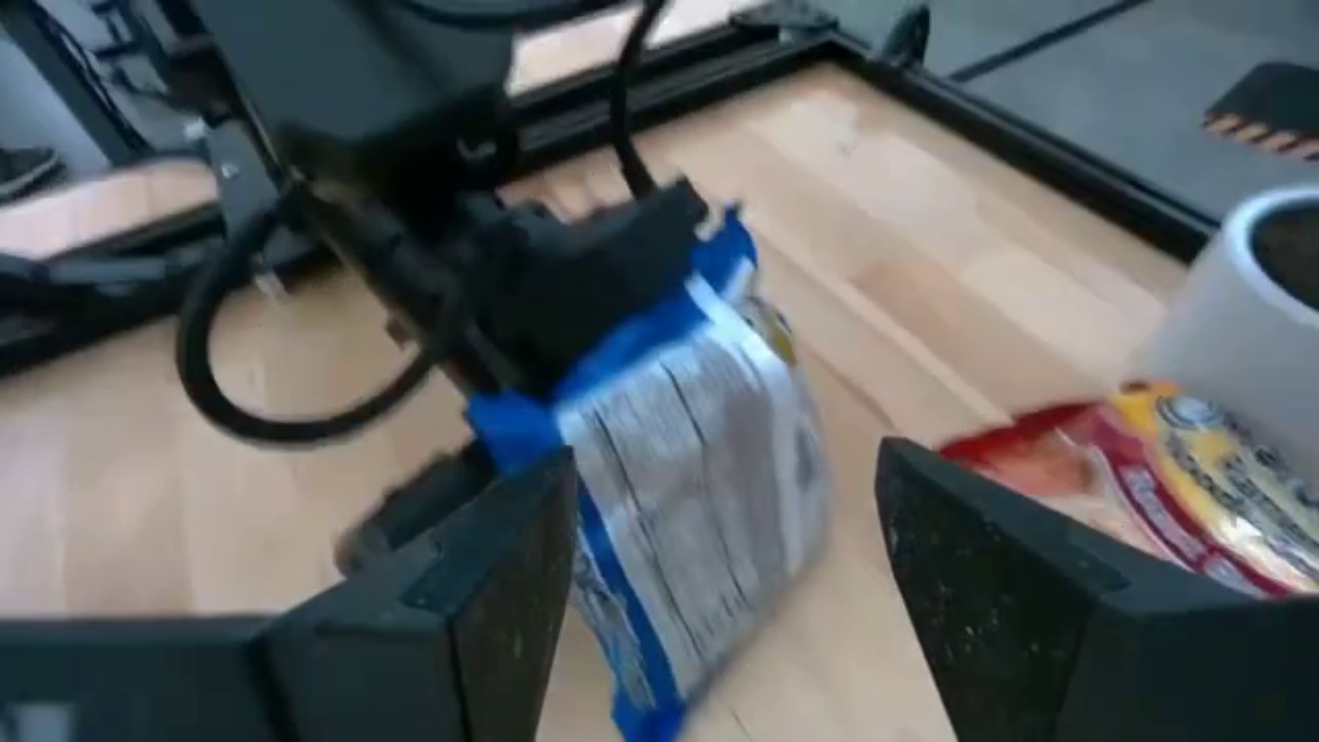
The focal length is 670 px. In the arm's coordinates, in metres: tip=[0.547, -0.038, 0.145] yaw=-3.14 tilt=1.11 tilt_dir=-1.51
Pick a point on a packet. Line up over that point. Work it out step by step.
Packet: at (691, 485)
Where the gripper would land: (745, 737)
Offset right in the picture ≈ -0.010 m
Offset up in the picture ≈ 0.044 m
Picture right, in the arm's axes = (cos(yaw), sin(yaw)) = (cos(-3.14), sin(-3.14)) = (-1.000, -0.002)
Picture up, in the arm's axes = (-sin(yaw), cos(yaw)) = (0.002, -1.000)
Move = offset right × picture right + offset up × picture up = -0.010 × (-1.000, -0.002) + 0.044 × (0.002, -1.000) = (0.010, -0.044) m
New position = tip + move = (0.547, -0.038) + (0.010, -0.044) = (0.557, -0.082) m
Distance to move = √(0.010² + (-0.044)²) = 0.045 m
Lined up before moving (within 0.02 m)? 0.045 ≥ 0.02, so no
